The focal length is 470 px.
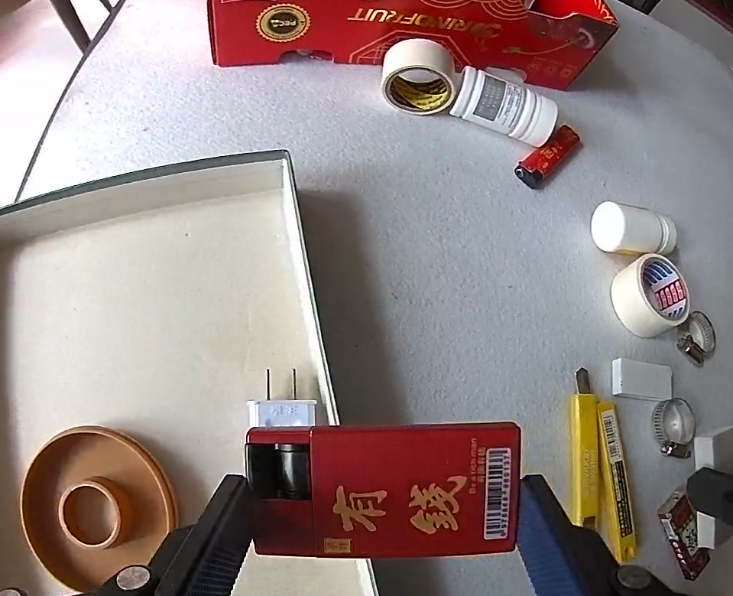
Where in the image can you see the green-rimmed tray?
(311,271)

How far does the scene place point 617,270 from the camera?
1.005 ft

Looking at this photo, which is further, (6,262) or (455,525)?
(6,262)

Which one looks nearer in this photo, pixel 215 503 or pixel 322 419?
pixel 215 503

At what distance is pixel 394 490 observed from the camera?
10.6cm

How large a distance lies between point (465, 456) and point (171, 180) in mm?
211

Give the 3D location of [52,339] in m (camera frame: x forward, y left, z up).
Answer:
(0.215, 0.172, -0.016)

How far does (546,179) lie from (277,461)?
0.956 feet

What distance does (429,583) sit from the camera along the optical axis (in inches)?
8.41

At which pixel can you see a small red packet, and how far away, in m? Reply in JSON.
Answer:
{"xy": [685, 532], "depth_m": 0.237}

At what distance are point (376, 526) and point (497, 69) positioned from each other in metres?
0.350

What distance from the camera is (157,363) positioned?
0.731 ft

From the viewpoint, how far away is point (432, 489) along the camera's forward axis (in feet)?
0.346

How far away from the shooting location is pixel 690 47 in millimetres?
481

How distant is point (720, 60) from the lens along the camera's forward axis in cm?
50.1

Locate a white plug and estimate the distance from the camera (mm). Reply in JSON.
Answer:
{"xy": [280, 409], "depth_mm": 210}

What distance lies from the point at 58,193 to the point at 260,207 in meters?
0.118

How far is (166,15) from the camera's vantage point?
1.046ft

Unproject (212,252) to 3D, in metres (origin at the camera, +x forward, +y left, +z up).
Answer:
(0.249, 0.084, 0.026)

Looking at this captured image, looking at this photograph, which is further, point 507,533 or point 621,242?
point 621,242

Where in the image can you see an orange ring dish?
(97, 516)
